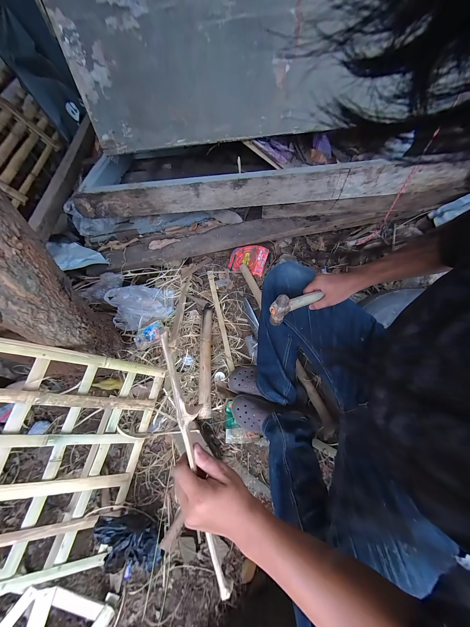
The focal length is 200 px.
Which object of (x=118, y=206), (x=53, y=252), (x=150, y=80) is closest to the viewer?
(x=150, y=80)

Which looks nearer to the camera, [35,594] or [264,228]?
[35,594]

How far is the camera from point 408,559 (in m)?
0.306

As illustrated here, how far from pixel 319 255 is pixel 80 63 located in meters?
1.072

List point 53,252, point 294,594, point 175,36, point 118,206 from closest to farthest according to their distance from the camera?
point 294,594
point 175,36
point 118,206
point 53,252

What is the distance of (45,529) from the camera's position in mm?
480

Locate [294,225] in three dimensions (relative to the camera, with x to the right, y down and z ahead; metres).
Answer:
(0.278, -0.415, 0.930)

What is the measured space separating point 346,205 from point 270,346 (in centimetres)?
75.4

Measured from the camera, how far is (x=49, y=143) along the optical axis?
124.7cm

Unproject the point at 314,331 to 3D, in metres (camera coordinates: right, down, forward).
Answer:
(0.202, 0.045, 0.502)

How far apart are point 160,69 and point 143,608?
59.35 inches

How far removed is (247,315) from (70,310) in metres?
0.609

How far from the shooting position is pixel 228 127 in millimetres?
677

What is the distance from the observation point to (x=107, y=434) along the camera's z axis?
0.564 m

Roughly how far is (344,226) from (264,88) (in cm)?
65.3

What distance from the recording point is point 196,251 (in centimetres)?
91.4

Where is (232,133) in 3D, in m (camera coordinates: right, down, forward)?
(-0.010, -0.610, 0.670)

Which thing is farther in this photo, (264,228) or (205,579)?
(264,228)

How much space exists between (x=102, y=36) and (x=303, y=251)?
968mm

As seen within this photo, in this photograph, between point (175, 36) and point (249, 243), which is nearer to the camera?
point (175, 36)

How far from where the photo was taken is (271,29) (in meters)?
0.567

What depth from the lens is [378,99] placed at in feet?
2.104

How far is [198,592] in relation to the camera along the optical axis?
1.662ft
